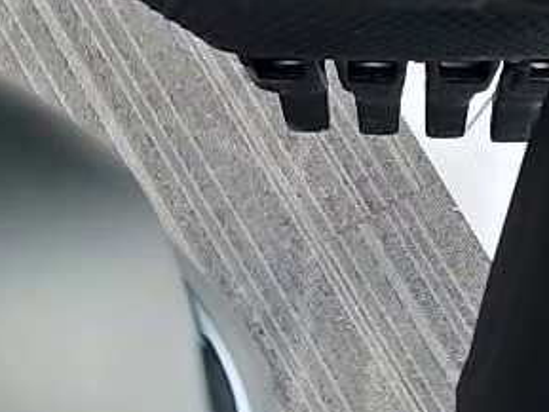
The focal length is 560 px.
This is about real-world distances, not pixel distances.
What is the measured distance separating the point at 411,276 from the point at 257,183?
190 mm

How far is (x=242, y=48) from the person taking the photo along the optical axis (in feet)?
0.28

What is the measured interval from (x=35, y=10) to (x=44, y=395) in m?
0.62

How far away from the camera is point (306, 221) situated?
0.61m

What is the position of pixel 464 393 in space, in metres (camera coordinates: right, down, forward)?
(0.020, 0.020, 0.058)

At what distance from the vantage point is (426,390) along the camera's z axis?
21.89 inches

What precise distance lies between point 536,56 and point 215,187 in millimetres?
552

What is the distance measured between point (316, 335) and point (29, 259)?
1.419ft

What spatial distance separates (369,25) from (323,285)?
0.53 metres

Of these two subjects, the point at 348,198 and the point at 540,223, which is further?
the point at 348,198

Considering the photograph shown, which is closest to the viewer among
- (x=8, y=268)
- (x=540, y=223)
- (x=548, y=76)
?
(x=540, y=223)

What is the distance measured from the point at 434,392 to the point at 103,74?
47.2 cm

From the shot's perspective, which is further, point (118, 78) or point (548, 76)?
point (118, 78)

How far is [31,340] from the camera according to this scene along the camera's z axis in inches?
5.55

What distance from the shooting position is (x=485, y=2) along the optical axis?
5.9 centimetres

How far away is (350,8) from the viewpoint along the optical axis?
0.07 meters

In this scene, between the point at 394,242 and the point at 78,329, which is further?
the point at 394,242

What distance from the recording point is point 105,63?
2.142 ft

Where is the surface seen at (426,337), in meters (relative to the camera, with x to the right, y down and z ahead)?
(0.156, 0.136, 0.570)

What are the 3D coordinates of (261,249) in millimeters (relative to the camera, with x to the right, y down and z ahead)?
(-12, 44, 600)

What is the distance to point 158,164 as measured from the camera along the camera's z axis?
0.63 meters

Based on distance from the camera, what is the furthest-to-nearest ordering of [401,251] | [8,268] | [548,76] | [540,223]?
[401,251] > [8,268] > [548,76] > [540,223]

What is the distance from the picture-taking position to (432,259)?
0.59 m
